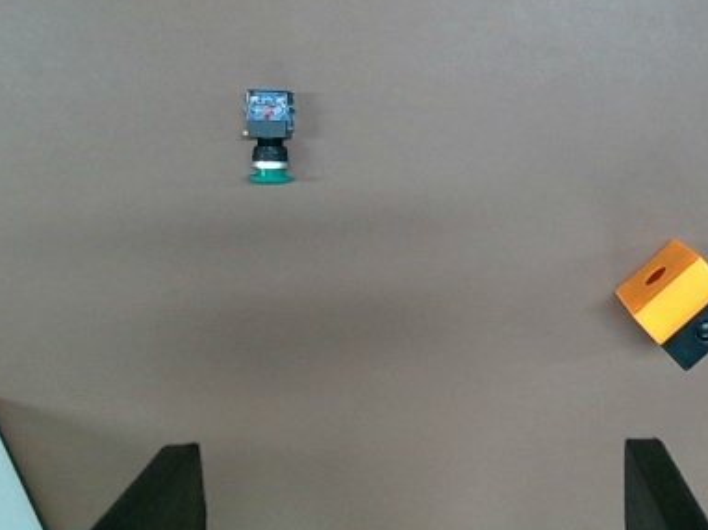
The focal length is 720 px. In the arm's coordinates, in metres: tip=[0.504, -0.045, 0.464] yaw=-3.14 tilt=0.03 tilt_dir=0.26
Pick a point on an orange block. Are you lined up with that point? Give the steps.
Orange block: at (681, 301)
Going straight down, the gripper lands at: (461, 193)
Gap right in the picture ≈ 0.175 m
Gap up in the picture ≈ -0.078 m
Picture right, in the arm's axes = (cos(yaw), sin(yaw)) = (cos(-3.14), sin(-3.14)) = (-1.000, -0.002)
Picture up, in the arm's axes = (-sin(yaw), cos(yaw)) = (0.002, -1.000)
Move = gap right * picture right + gap up * picture up = 0.175 * (-1.000, -0.002) + (-0.078) * (0.002, -1.000) = (-0.175, 0.078) m
New position = tip + move = (0.504, -0.045) + (-0.175, 0.078) = (0.329, 0.033) m
Distance to move = sqrt((-0.175)^2 + 0.078^2) = 0.192 m
Lined up (within 0.02 m)? 0.192 >= 0.02, so no
